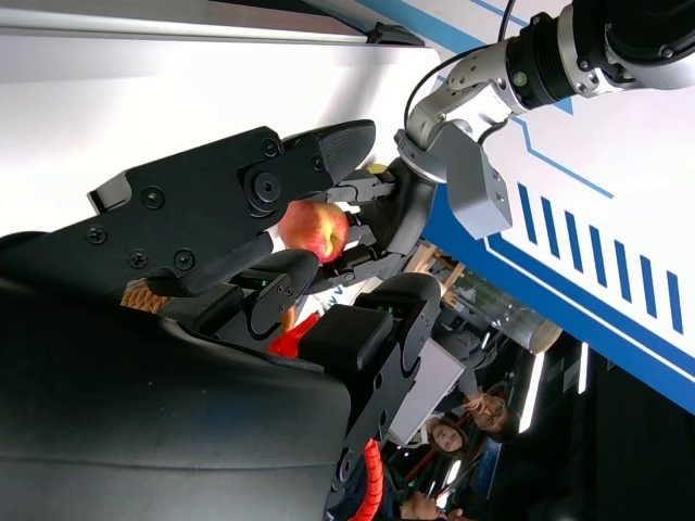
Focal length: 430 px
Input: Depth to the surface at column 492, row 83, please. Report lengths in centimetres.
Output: 36.2 centimetres.
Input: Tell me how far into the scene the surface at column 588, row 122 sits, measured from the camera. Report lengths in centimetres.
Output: 96.4 centimetres.
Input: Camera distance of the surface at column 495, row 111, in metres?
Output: 0.380 metres.
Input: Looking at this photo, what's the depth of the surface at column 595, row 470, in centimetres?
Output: 332.6 centimetres.
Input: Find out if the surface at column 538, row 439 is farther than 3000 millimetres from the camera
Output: Yep.
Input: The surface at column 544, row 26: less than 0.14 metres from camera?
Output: Nope.
